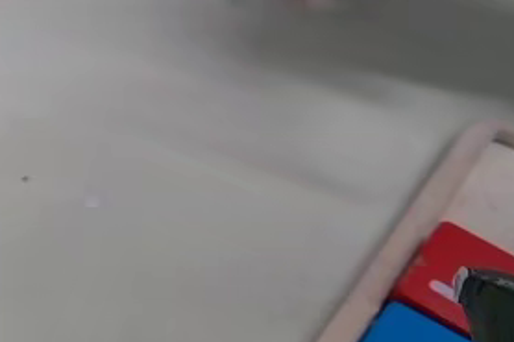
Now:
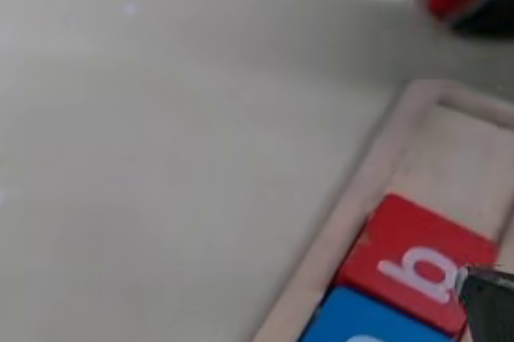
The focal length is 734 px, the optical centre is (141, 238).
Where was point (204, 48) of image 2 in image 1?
[279, 82]
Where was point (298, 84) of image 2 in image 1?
[365, 117]
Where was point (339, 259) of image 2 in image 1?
[395, 277]
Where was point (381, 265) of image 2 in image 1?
[433, 284]
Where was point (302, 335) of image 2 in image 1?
out of view
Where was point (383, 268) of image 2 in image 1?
[434, 287]
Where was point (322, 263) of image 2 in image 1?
[380, 280]
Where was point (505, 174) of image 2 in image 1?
out of view
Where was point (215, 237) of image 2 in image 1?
[283, 252]
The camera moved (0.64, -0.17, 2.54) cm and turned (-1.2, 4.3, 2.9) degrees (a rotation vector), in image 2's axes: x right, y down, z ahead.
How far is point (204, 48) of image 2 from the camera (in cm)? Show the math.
Same point in image 1: (279, 82)
Lens distortion: small
Corrected for the turn = (279, 82) rotated by (1.2, -4.3, -2.9) degrees = (215, 62)
Disparity in y = 62 − 48 = 14 px
Pixels from centre = 62 − 238 = -176 px
Depth = (focal length × move down − pixels from centre × move ahead) / disparity = (734 × (-0.17) − (-176) × 2.54) / 14 = (-124.78 − (-447.04)) / 14 = 322.26 / 14 = 23.0 cm
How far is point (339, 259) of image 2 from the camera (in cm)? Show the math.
Same point in image 1: (395, 277)
Lens distortion: small
Corrected for the turn = (395, 277) rotated by (1.2, -4.3, -2.9) degrees = (336, 250)
Disparity in y = 250 − 259 = -9 px, too small to triangulate
Depth by eye ≈ 18.4 cm
